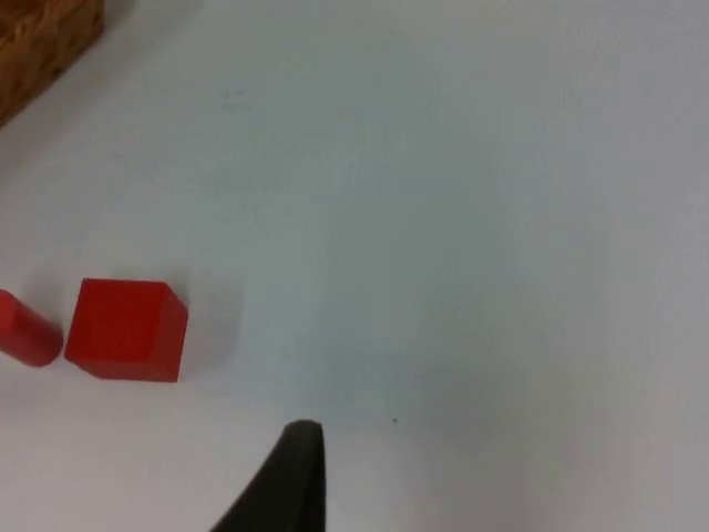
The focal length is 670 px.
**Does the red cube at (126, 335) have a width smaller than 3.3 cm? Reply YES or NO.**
NO

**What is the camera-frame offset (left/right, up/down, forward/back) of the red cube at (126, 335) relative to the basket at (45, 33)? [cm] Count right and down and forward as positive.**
(8.0, 19.2, -8.1)

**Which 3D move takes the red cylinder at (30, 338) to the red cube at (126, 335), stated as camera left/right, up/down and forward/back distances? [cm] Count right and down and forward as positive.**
(5.9, -0.3, -1.7)

